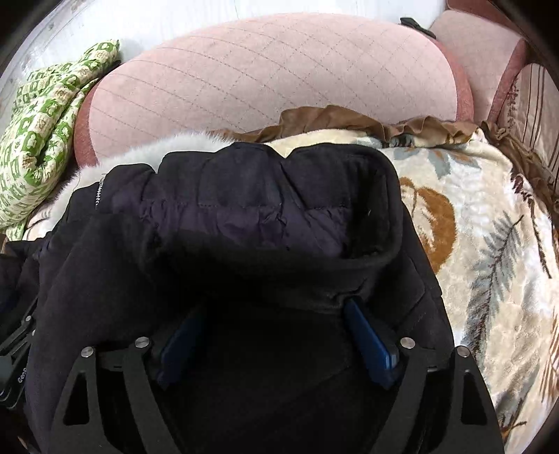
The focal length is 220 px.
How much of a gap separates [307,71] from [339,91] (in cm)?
4.8

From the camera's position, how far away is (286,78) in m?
0.211

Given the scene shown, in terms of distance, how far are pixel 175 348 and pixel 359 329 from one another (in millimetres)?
80

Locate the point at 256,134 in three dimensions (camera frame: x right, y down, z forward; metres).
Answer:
(-0.023, -0.126, 0.232)

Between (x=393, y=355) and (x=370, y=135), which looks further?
(x=370, y=135)

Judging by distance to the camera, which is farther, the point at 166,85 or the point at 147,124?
the point at 147,124

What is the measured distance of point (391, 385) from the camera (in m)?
0.053

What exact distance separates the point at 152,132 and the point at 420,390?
353mm

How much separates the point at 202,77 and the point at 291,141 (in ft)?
0.489

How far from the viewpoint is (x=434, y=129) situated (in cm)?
21.5

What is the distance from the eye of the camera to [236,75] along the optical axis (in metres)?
0.207

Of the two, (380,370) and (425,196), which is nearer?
(380,370)

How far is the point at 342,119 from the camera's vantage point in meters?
0.224

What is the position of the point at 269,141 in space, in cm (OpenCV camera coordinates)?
(-0.8, -12.0, 24.0)

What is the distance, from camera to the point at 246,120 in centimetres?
24.1

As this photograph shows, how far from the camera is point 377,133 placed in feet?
0.777

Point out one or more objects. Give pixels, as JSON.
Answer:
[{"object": "blanket", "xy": [489, 244]}, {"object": "coat", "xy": [262, 210]}]

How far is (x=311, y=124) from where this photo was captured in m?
0.228
